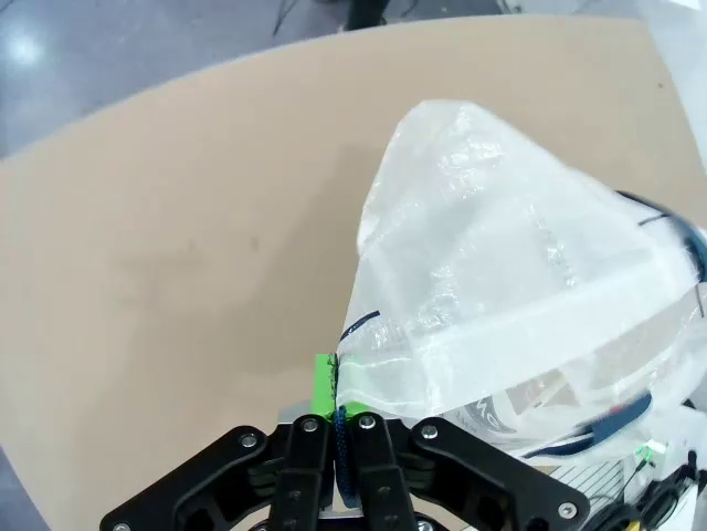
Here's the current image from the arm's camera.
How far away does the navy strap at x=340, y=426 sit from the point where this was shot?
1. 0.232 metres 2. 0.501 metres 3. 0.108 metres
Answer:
3. 0.108 metres
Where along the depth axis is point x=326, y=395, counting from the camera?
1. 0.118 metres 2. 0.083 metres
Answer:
1. 0.118 metres
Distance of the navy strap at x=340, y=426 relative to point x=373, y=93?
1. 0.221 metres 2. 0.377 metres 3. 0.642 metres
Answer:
2. 0.377 metres
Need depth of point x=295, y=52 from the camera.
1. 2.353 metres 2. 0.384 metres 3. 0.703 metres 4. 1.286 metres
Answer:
2. 0.384 metres
